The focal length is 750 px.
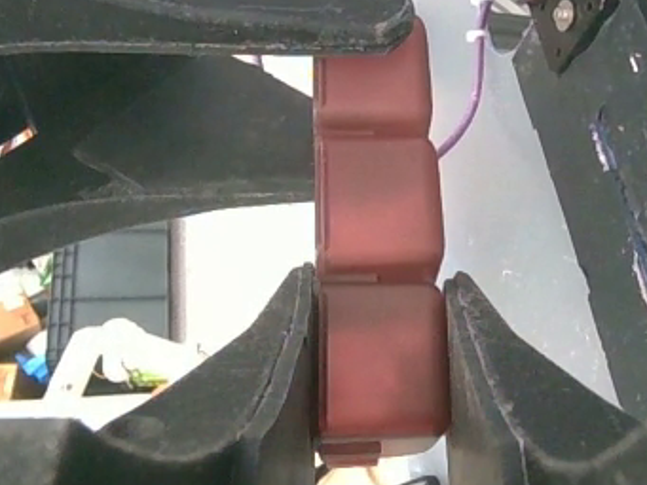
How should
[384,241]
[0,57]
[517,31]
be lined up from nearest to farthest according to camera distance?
[384,241], [0,57], [517,31]

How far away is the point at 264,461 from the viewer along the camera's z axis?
0.236 feet

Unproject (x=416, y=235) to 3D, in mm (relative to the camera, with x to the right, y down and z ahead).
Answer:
(16, -1, 130)

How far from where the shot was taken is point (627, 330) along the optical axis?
1.298ft

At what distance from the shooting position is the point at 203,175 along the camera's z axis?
177mm

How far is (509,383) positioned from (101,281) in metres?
2.358

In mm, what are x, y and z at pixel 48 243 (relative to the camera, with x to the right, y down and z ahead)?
(-66, 0, 186)

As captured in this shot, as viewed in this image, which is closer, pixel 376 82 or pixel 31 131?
pixel 376 82

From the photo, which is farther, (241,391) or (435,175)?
(435,175)

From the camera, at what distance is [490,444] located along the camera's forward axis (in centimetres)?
7.4

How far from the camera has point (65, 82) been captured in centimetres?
18.6

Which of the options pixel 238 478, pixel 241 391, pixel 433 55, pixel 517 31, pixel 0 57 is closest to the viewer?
pixel 238 478

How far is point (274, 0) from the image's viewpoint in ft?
0.425

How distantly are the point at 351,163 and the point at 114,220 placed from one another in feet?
0.247

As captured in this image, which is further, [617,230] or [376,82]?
[617,230]

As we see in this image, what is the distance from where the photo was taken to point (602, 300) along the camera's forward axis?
0.417 m

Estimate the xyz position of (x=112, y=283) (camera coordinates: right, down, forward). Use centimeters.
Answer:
(-63.4, 11.9, 234.3)

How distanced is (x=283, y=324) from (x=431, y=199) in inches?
1.50

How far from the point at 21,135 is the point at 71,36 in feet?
0.231

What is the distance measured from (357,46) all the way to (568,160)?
0.354m

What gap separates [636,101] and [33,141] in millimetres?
320

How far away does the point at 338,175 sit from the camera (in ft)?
0.438

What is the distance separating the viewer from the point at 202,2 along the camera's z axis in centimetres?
12.7
